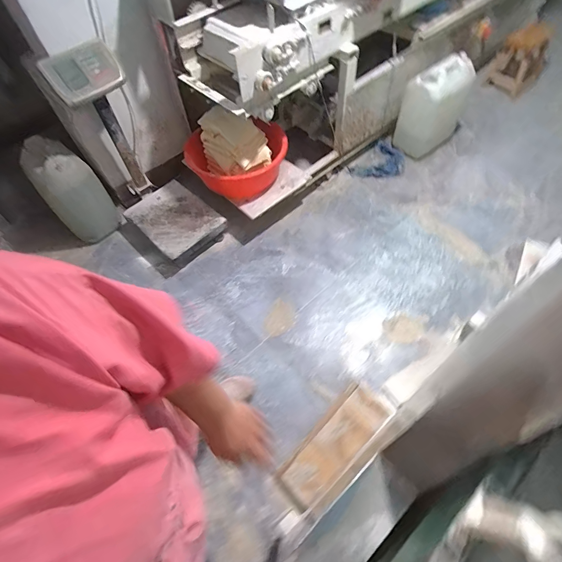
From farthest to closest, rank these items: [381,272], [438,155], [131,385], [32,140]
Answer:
[438,155], [381,272], [32,140], [131,385]

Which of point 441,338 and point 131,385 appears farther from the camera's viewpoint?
point 441,338

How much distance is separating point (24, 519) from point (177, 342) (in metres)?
0.201

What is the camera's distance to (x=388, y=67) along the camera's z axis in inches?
69.71

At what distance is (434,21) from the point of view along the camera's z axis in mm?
2012

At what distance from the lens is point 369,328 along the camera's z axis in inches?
60.07

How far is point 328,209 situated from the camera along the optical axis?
76.44 inches

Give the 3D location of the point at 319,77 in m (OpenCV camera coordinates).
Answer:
(0.168, -0.887, 1.536)

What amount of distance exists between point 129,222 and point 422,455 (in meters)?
1.671

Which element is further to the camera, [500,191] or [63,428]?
[500,191]

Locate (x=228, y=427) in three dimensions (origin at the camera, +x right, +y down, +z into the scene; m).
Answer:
(-0.078, 0.215, 0.518)

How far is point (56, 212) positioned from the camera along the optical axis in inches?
66.82

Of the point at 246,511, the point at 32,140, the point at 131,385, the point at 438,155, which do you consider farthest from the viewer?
the point at 438,155

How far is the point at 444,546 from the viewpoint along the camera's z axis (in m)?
0.447

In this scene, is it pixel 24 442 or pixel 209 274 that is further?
pixel 209 274

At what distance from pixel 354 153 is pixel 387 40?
0.564 metres

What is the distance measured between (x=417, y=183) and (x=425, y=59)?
672mm

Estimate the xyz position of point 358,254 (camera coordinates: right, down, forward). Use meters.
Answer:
(0.388, -0.134, 1.751)

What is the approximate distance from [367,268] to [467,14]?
1.841 metres

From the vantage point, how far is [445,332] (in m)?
1.497

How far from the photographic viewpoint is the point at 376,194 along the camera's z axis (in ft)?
6.542

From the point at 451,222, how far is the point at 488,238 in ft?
0.636

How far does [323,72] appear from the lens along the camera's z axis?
5.062 feet
